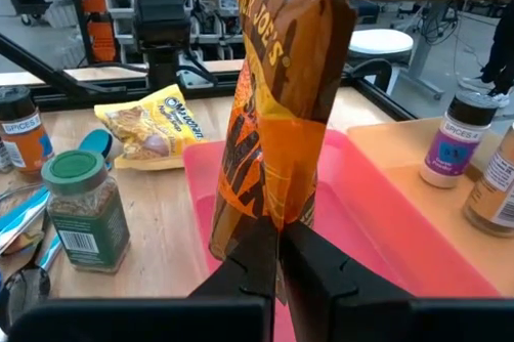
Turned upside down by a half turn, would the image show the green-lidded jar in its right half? Yes.
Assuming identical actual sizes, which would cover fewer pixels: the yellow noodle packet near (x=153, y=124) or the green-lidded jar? The yellow noodle packet.
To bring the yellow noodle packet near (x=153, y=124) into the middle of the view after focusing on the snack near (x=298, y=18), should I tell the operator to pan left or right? Left.
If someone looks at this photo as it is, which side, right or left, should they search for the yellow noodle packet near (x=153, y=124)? Left.
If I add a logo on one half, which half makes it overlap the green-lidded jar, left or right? Left.
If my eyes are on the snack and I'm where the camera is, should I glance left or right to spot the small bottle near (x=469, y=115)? Right.
